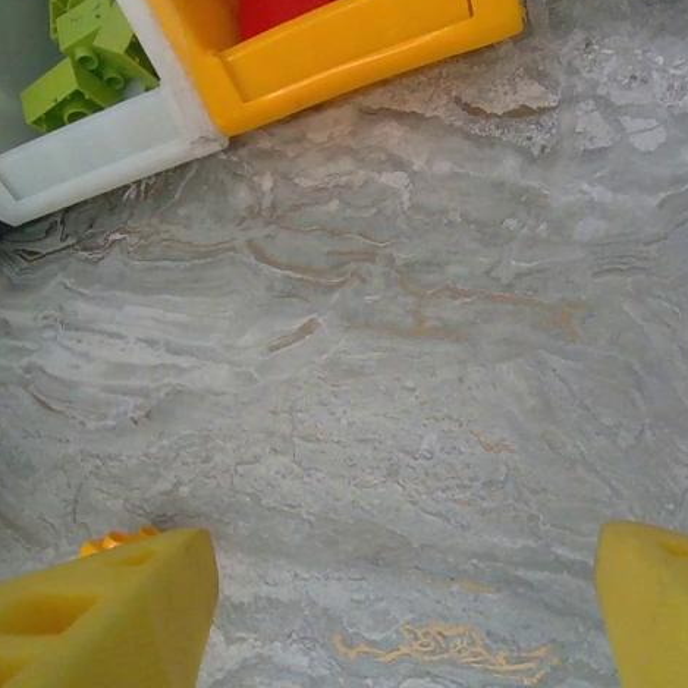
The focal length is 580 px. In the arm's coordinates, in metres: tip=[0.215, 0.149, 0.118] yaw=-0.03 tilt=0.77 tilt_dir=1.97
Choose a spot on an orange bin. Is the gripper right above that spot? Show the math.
Orange bin: pixel (383, 31)
Spot straight below the gripper: (523, 513)
Gap right in the image ≈ -0.028 m
Gap up in the image ≈ 0.158 m
Image right, in the arm's axes = (cos(yaw), sin(yaw)) = (cos(-0.03), sin(-0.03)) = (1.000, -0.030)
Image up, in the arm's axes = (-sin(yaw), cos(yaw)) = (0.030, 1.000)
Move = gap right * image right + gap up * image up = -0.028 * (1.000, -0.030) + 0.158 * (0.030, 1.000) = (-0.023, 0.159) m
New position = tip + move = (0.215, 0.149) + (-0.023, 0.159) = (0.192, 0.308) m
Length of the move = sqrt((-0.023)^2 + 0.159^2) = 0.161 m
Lined up (within 0.02 m)? 0.161 >= 0.02, so no
